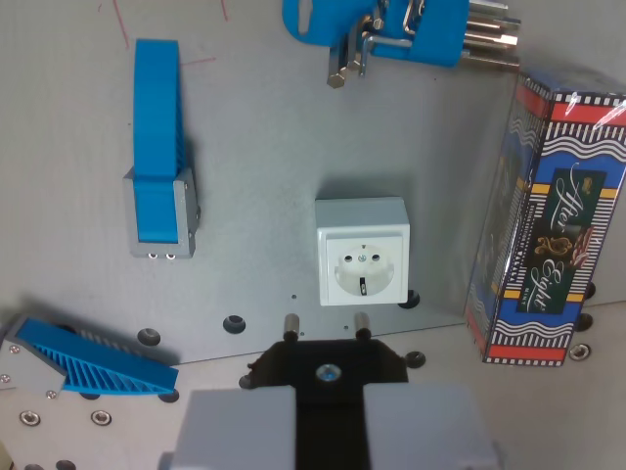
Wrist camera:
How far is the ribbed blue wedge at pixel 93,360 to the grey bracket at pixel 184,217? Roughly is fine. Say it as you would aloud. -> One hundred fifty millimetres.
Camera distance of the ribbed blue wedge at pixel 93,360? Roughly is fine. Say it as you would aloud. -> Four hundred fifty millimetres.
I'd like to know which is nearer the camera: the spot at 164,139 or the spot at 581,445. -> The spot at 164,139.
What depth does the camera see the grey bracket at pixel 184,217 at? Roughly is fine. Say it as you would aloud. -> Three hundred eighty-six millimetres.
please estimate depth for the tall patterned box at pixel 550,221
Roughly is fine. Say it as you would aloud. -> Three hundred seventy-one millimetres.
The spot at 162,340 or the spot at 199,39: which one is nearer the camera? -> The spot at 199,39.
